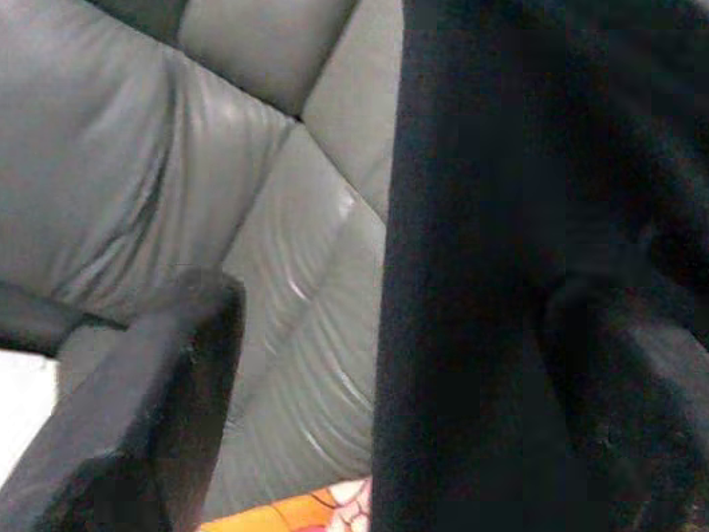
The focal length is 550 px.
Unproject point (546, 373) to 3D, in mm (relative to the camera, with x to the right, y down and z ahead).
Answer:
(34, 19, 97)

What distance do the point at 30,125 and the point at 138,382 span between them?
0.89m

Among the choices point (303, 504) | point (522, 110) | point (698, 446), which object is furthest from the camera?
point (303, 504)

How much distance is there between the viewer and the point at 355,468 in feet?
1.93

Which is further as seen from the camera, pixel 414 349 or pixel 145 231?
pixel 145 231

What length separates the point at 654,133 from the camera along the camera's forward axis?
86 millimetres

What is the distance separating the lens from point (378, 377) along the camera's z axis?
9.1cm

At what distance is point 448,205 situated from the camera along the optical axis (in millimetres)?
84

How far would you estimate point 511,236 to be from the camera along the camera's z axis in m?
0.09

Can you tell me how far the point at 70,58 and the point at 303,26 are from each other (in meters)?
0.35

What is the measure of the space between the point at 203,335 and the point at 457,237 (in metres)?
0.04

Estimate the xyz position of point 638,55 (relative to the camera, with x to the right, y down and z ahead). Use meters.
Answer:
(0.041, -0.030, 0.077)

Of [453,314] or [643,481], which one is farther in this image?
[453,314]

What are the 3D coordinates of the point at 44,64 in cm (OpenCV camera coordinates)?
(-44.9, -29.2, 78.1)

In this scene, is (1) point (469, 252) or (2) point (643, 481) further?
(1) point (469, 252)

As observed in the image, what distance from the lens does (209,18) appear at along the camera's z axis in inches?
33.32

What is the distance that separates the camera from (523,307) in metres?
0.10

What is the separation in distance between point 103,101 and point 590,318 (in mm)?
887

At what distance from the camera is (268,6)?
2.682 feet

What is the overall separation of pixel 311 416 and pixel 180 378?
56.4cm

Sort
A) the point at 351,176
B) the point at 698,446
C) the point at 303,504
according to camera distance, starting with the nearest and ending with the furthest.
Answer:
1. the point at 698,446
2. the point at 303,504
3. the point at 351,176

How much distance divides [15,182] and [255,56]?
0.41m

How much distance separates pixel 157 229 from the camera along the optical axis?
88.9cm
